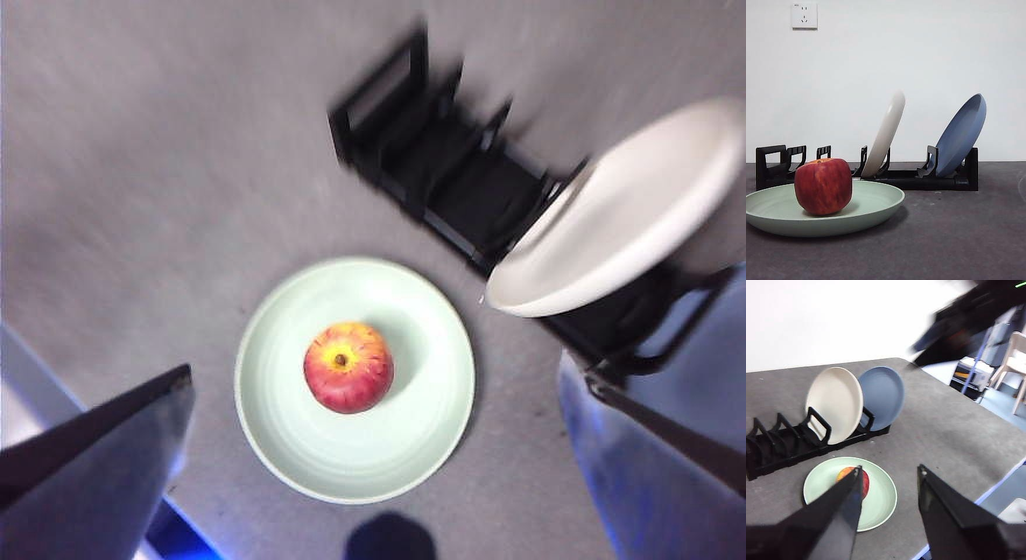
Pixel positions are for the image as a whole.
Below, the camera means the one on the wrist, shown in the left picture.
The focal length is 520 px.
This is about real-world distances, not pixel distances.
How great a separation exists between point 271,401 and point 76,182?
295 millimetres

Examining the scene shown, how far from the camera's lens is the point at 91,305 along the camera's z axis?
482mm

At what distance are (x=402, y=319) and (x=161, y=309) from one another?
0.220 meters

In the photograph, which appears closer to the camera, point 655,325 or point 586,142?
point 655,325

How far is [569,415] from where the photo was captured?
0.124 meters

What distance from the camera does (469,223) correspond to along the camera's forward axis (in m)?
0.490

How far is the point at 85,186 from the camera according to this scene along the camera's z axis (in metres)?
0.517

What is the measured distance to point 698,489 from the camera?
81mm

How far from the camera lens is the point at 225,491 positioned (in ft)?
1.425

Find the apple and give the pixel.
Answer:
[347, 367]

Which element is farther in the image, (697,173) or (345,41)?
(345,41)

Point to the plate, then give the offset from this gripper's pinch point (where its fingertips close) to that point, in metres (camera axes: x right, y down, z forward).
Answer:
[410,309], offset (0.024, 0.001, 0.330)

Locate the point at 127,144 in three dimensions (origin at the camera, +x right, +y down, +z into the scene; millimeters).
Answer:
(-255, -133, 529)

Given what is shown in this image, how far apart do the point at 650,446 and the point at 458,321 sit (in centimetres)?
35.2

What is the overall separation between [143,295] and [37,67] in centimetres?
29.2

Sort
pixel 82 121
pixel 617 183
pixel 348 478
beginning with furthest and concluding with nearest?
1. pixel 82 121
2. pixel 348 478
3. pixel 617 183

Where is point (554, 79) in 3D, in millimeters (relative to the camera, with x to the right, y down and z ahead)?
(174, -203, 537)

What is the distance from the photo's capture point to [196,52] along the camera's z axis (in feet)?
1.834

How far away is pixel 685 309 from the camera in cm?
43.9
